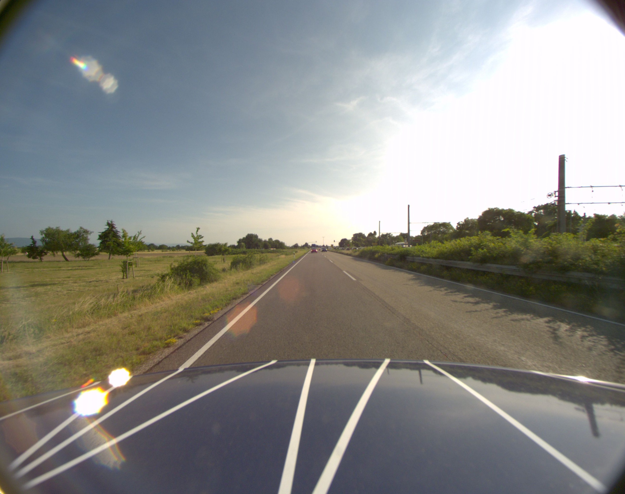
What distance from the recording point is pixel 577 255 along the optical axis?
5.90m

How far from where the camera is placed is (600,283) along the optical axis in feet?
16.1

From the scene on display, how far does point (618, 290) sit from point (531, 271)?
1.43 metres

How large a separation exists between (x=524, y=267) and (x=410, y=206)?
157 ft

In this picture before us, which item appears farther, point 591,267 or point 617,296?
point 591,267

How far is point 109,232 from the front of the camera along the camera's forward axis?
52.3 metres

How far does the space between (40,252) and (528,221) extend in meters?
93.4

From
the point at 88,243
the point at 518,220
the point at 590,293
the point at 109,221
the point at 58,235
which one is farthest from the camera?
the point at 109,221

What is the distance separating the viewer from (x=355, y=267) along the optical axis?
54.6 feet

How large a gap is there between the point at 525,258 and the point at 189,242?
30750mm

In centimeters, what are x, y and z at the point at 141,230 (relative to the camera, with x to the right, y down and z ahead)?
(-2521, -270, 3212)

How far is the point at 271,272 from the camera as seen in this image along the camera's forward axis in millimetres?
15070

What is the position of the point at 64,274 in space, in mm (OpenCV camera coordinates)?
(-25321, 2569, 22265)

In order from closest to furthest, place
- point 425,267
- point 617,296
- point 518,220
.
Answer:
1. point 617,296
2. point 425,267
3. point 518,220

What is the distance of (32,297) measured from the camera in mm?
11692

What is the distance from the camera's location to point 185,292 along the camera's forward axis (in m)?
11.9

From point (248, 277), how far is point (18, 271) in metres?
33.6

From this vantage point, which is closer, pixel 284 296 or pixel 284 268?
pixel 284 296

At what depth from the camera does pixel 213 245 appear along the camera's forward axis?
64570 mm

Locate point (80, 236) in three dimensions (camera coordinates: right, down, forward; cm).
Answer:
(-5175, -292, 4864)

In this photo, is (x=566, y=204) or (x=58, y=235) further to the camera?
(x=58, y=235)

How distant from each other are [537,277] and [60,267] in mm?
48419

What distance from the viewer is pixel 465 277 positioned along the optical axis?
28.7ft
